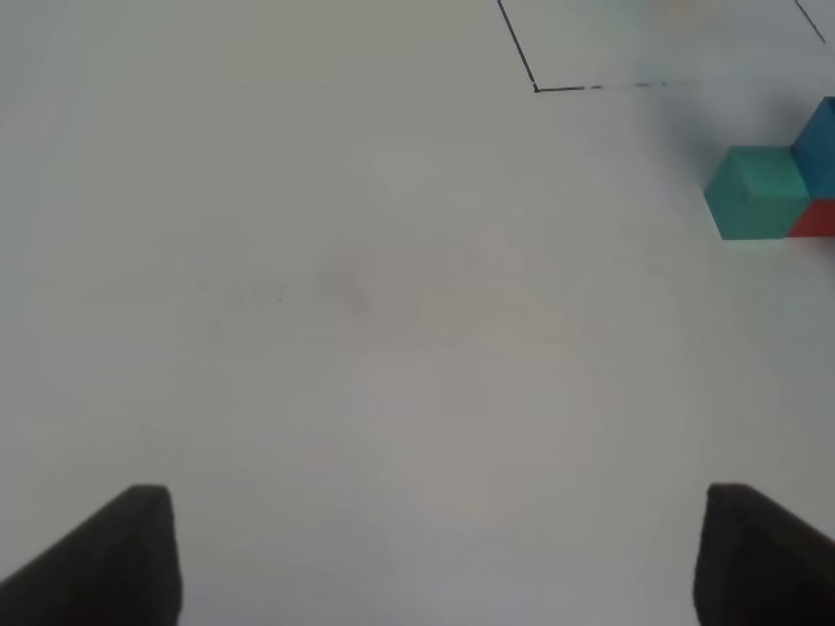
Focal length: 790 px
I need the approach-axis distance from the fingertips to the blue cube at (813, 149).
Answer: 35.2 centimetres.
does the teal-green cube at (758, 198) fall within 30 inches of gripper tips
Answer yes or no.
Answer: Yes.
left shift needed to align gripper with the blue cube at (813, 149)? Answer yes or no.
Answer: No.
